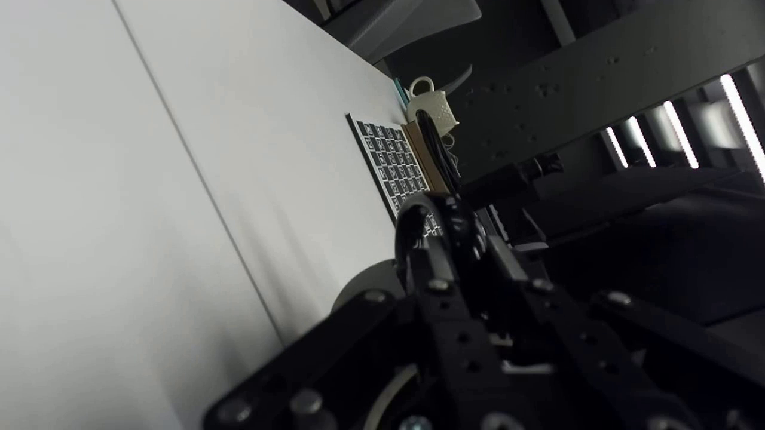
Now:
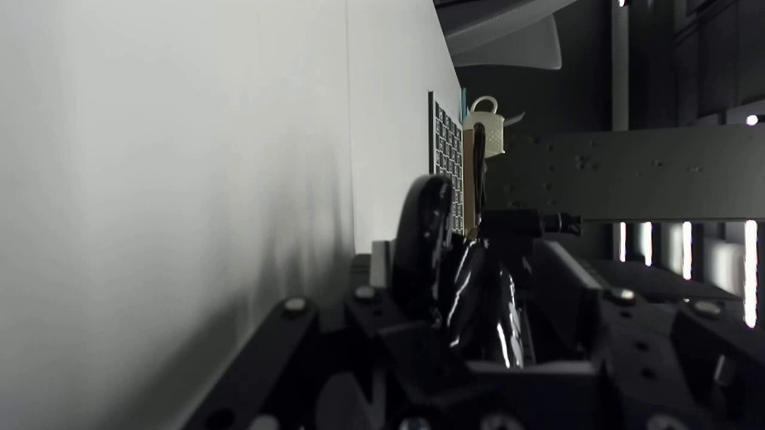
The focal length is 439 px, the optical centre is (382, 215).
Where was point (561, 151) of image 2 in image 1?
[519, 88]
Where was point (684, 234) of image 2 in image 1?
[668, 112]
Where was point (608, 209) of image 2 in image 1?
[586, 123]
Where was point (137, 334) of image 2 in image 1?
out of view
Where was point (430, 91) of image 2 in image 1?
[347, 113]
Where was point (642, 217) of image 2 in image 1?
[621, 116]
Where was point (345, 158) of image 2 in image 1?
[239, 274]
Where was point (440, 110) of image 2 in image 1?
[367, 125]
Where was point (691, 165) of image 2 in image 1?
[645, 48]
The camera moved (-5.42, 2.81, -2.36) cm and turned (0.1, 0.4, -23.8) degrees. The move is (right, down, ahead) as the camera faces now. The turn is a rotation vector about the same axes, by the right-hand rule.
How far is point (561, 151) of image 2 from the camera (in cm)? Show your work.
Match in image 1: (519, 88)
Lens distortion: small
Corrected for the turn = (519, 88) rotated by (-0.1, -0.4, 23.8) degrees = (555, 154)
Disparity in x = 555 - 561 = -6 px, too small to triangulate
Estimated depth ≈ 361.5 cm
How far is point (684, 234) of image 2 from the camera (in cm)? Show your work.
Match in image 1: (668, 112)
Lens distortion: small
Corrected for the turn = (668, 112) rotated by (-0.1, -0.4, 23.8) degrees = (681, 236)
Disparity in x = 681 - 684 = -3 px, too small to triangulate
Estimated depth ≈ 505.5 cm
